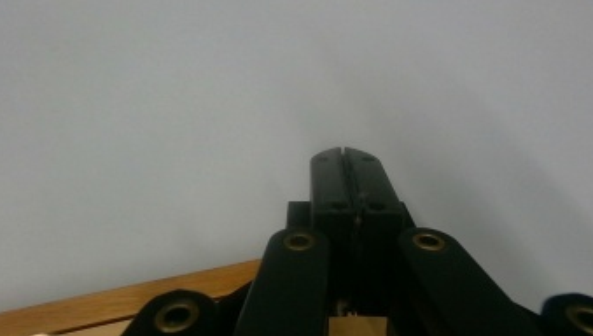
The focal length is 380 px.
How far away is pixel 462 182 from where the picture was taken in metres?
0.14

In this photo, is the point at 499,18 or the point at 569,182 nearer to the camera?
the point at 569,182

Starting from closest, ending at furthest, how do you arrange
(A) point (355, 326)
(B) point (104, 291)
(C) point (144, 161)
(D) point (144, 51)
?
(A) point (355, 326), (B) point (104, 291), (C) point (144, 161), (D) point (144, 51)

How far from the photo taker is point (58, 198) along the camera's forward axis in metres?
0.15

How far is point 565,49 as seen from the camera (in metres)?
0.17

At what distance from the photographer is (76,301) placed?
0.13 meters

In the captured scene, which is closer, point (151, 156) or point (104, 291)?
point (104, 291)

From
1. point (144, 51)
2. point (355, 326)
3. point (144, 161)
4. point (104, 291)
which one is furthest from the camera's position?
point (144, 51)

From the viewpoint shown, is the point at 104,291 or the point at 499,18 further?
the point at 499,18

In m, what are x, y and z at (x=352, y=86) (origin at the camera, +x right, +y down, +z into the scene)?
(0.025, -0.036, 0.169)

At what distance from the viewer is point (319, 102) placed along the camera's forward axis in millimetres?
165

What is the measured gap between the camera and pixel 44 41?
18.8cm

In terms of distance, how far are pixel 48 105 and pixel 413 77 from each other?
0.537 ft

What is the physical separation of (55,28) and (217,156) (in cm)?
11.8

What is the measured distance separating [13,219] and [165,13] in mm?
118

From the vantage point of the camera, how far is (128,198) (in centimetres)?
14.7

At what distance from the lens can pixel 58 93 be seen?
0.17 meters

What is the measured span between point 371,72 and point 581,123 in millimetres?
90

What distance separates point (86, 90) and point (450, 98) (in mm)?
162

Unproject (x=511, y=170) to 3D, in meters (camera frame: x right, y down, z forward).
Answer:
(0.084, 0.001, 0.146)

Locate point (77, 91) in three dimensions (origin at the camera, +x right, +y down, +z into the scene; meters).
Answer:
(-0.099, -0.034, 0.172)

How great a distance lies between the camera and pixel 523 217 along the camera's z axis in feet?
0.45
